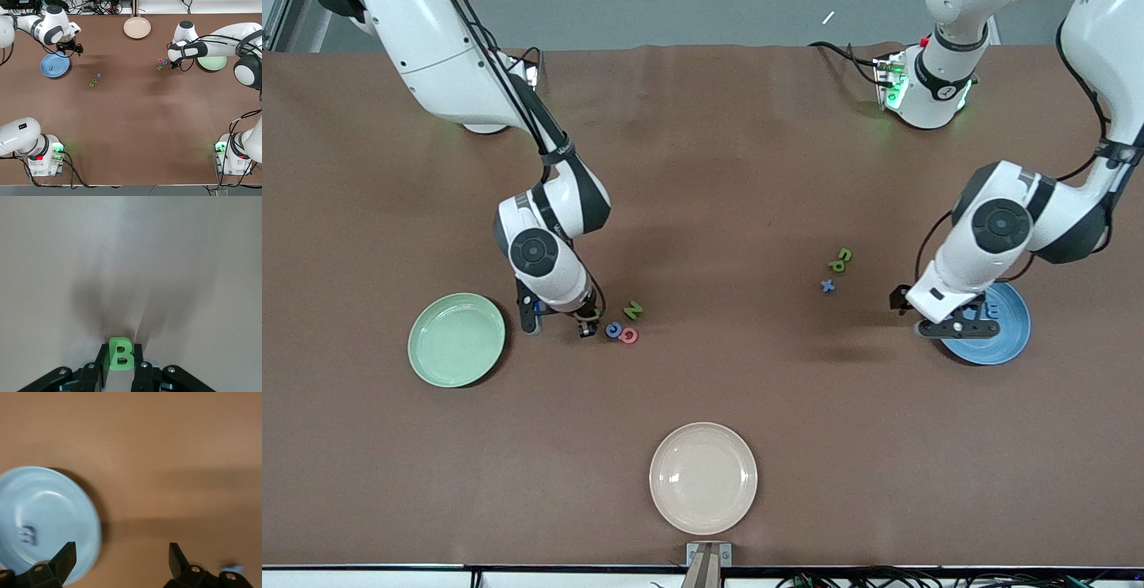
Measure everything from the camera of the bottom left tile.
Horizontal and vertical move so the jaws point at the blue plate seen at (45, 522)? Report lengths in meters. left 0.138, then up 0.001
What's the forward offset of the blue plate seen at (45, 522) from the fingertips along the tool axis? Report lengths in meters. 0.104
